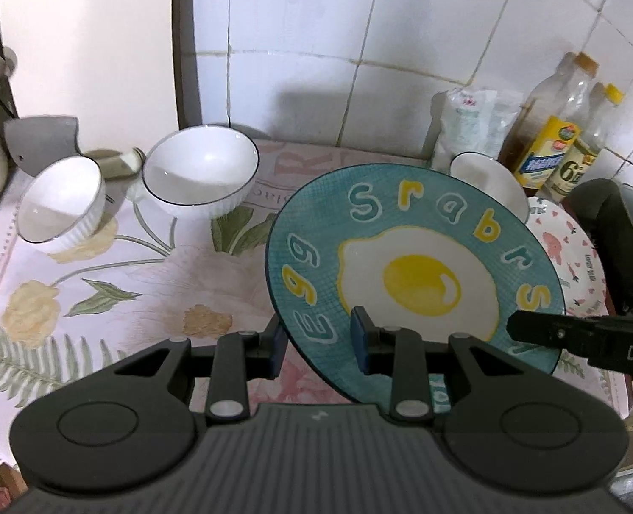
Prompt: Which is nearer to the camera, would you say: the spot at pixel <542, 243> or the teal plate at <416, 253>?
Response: The teal plate at <416, 253>, I think.

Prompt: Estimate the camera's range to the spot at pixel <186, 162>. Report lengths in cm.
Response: 32.3 cm, roughly.

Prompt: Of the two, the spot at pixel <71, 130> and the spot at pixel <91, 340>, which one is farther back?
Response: The spot at pixel <71, 130>, by depth.

